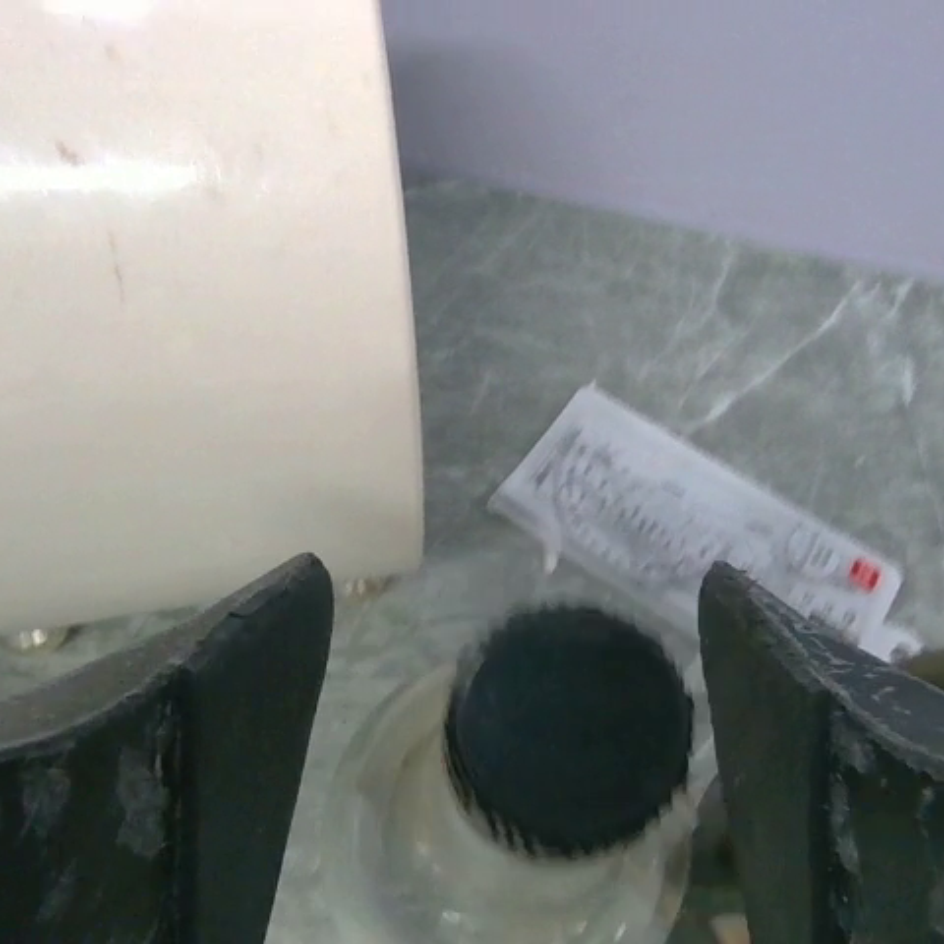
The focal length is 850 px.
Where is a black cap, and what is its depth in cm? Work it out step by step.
Pixel: (571, 712)
Endpoints: (568, 606), (568, 856)
Size in pixels = 856 − 606 = 250 px
Real size ≈ 2.7 cm
Depth = focal length × real size ÷ size in pixels = 850 × 2.7 ÷ 250 = 9.2 cm
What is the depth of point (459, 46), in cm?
42.2
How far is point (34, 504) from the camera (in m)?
0.193
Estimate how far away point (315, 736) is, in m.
0.330
